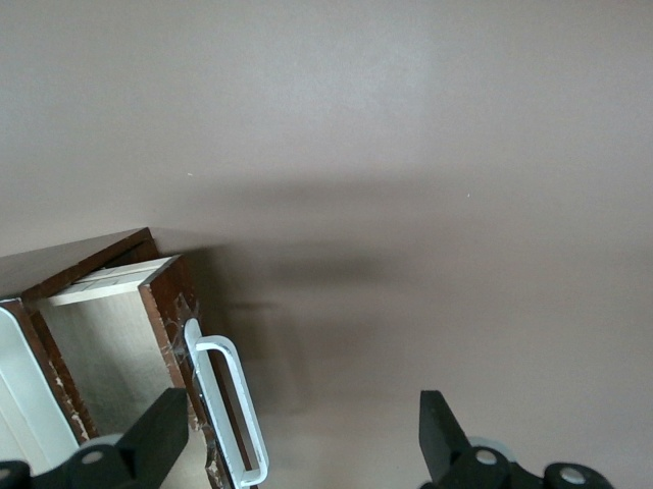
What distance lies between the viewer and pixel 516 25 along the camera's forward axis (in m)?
0.412

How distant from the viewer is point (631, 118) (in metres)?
0.440

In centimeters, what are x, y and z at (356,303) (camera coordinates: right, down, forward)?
(3.5, 6.9, 51.6)

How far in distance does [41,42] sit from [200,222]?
0.250m

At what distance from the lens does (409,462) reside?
23.70 inches

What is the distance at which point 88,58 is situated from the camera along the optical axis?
1.401ft

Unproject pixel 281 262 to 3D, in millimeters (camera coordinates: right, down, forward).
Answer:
(-62, 15, 500)

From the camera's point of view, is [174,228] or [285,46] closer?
[285,46]

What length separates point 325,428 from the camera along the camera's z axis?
58.4 centimetres

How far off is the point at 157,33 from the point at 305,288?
1.092 ft

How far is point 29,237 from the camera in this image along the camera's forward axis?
1.625 ft

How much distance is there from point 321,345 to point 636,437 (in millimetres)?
485

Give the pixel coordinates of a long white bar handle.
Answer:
[232,405]

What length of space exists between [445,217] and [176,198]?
0.326 meters

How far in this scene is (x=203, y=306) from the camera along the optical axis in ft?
1.711

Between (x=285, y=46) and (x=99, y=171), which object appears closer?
(x=285, y=46)

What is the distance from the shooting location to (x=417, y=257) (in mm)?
495

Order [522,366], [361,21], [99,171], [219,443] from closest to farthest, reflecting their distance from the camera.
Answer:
[219,443], [361,21], [99,171], [522,366]
